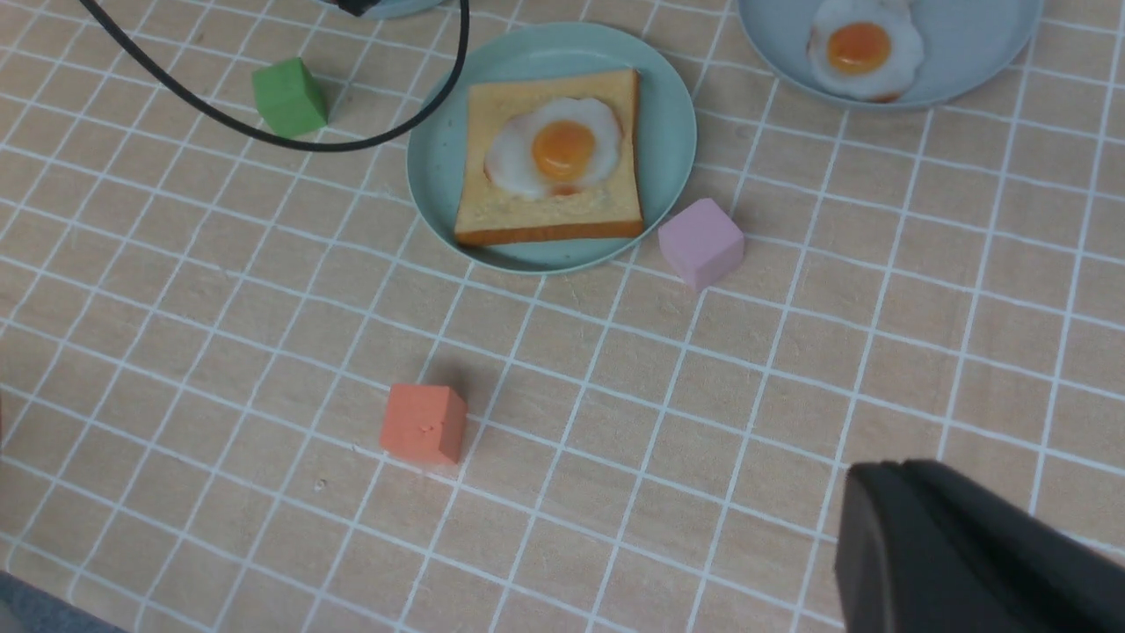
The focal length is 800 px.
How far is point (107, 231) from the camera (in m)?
0.553
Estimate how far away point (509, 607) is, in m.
0.424
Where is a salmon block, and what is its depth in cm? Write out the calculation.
Pixel: (427, 410)
Edge pixels: (385, 417), (464, 429)
Size in the image = √((464 - 385)² + (429 - 417)²) = 80 px
True size ≈ 4.4 cm
Depth = focal length × true size / size in the image = 800 × 4.4 / 80 = 44.0 cm
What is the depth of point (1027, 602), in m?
0.083
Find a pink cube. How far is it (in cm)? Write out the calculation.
Pixel: (700, 236)
Edge pixels: (679, 213), (725, 274)
Size in the image = √((725 - 679)² + (274 - 213)²) = 76 px
True size ≈ 4.5 cm
Depth = focal length × true size / size in the image = 800 × 4.5 / 76 = 47.4 cm
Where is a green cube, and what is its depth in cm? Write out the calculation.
Pixel: (286, 90)
Edge pixels: (258, 110), (318, 88)
Size in the image = √((318 - 258)² + (110 - 88)²) = 64 px
True size ≈ 4.2 cm
Depth = focal length × true size / size in the image = 800 × 4.2 / 64 = 52.5 cm
